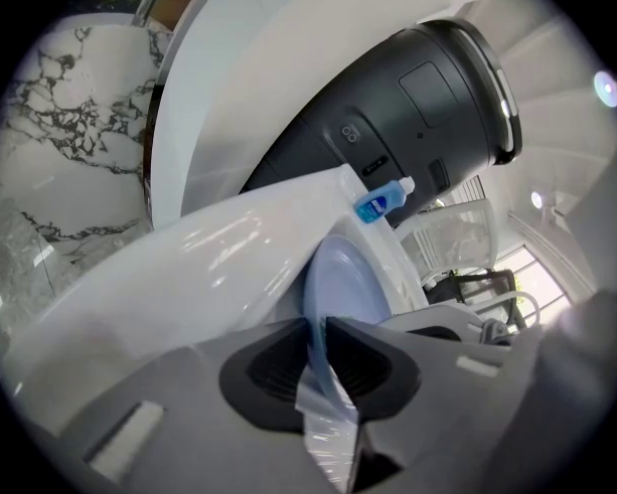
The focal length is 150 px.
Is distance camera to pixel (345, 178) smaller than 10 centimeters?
No.
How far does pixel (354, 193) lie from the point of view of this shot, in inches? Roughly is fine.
11
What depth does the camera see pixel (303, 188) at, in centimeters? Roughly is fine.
14
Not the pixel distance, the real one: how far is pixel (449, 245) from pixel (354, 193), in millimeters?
700
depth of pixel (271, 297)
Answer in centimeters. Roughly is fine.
9
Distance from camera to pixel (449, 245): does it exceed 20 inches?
Yes.
